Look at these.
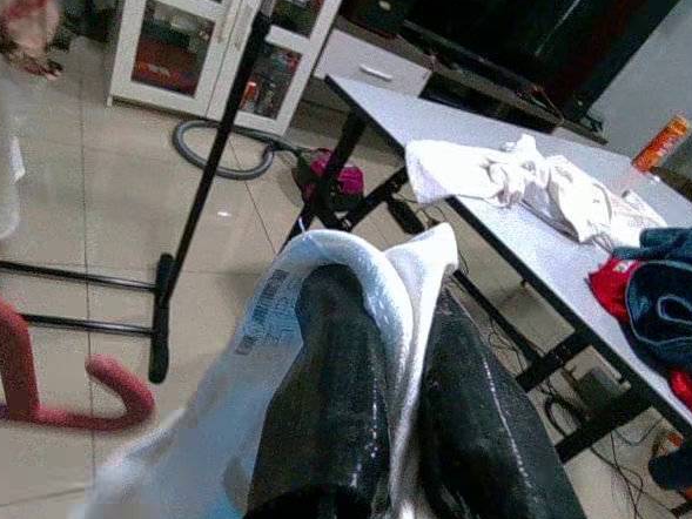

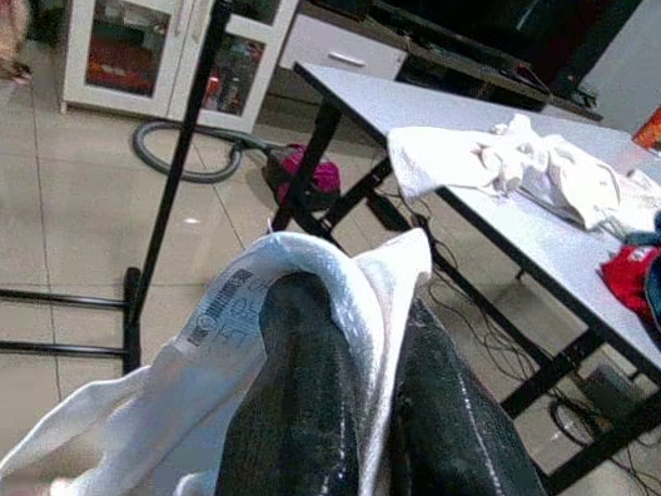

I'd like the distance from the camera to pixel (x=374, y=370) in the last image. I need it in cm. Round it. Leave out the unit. 7
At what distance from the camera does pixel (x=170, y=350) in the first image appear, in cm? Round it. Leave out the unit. 112
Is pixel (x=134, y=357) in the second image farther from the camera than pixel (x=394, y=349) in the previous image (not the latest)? yep
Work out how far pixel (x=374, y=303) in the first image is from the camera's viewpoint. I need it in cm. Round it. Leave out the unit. 7
